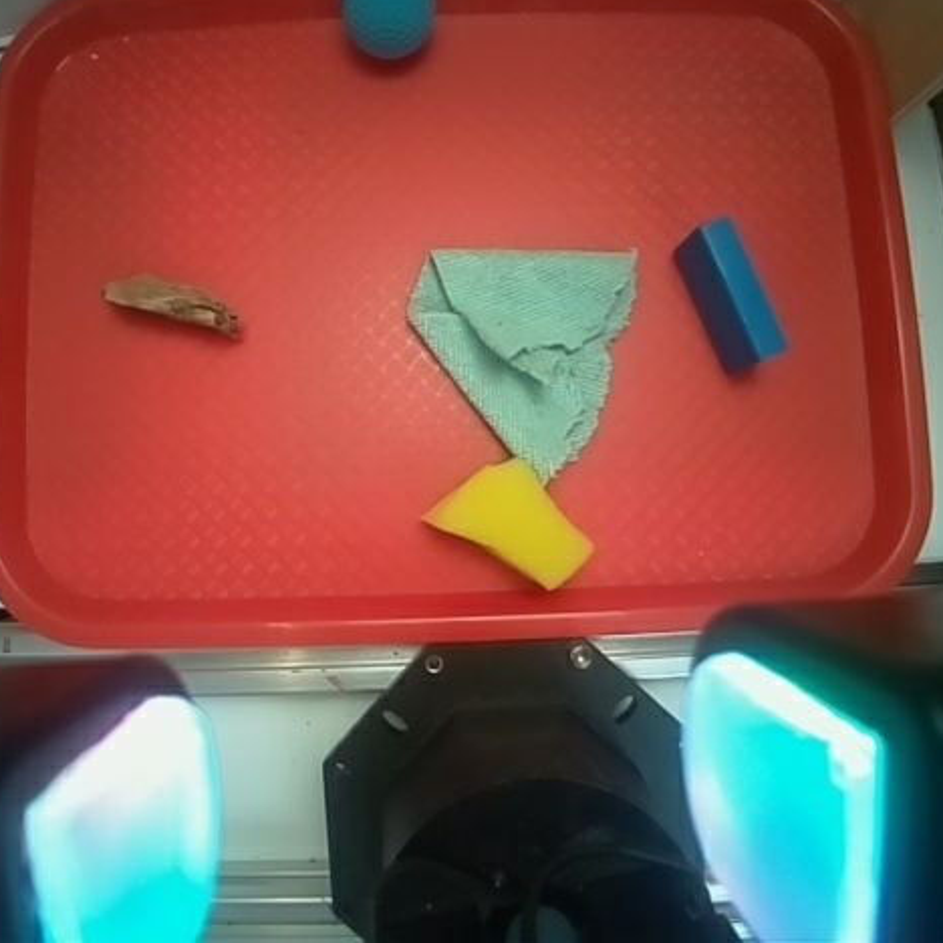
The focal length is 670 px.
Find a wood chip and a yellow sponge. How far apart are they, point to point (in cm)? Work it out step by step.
Wood chip: pixel (174, 305), depth ≈ 26.5 cm
Yellow sponge: pixel (510, 522), depth ≈ 26.0 cm
Offset in the image plane ≈ 16.0 cm
Depth offset = 26.5 - 26.0 = 0.5 cm
Straight-line distance = sqrt(offset in the image plane^2 + depth offset^2) = sqrt(16.0^2 + 0.5^2) = 16.0 cm
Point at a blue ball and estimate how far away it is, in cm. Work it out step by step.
Location: (389, 13)
Edge pixels: (341, 19), (434, 19)
Size in the image = 434 - 341 = 93 px
Actual size ≈ 4.0 cm
Distance = focal length * actual size / size in the image = 670 * 4.0 / 93 = 28.8 cm
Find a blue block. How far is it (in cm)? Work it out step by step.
Location: (728, 297)
Edge pixels: (699, 228), (758, 361)
Size in the image = sqrt((758 - 699)^2 + (361 - 228)^2) = 145 px
Actual size ≈ 5.9 cm
Distance = focal length * actual size / size in the image = 670 * 5.9 / 145 = 27.3 cm
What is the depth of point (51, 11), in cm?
28.2
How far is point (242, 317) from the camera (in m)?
0.29
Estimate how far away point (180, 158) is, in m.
0.29
